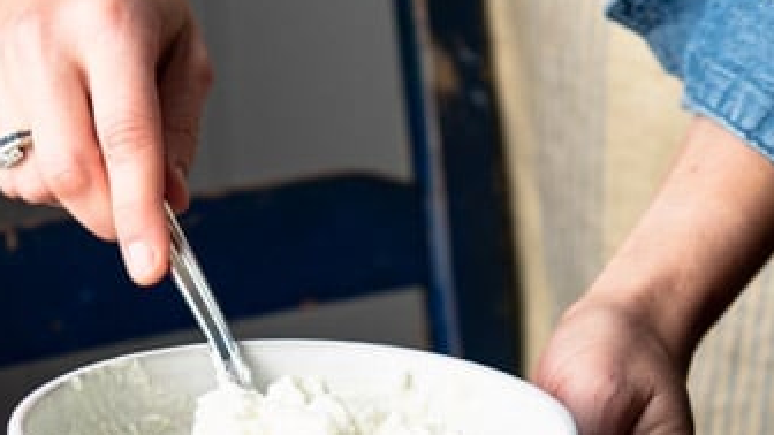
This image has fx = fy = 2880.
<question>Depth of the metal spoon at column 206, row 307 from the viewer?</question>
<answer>Approx. 99.0 centimetres.</answer>
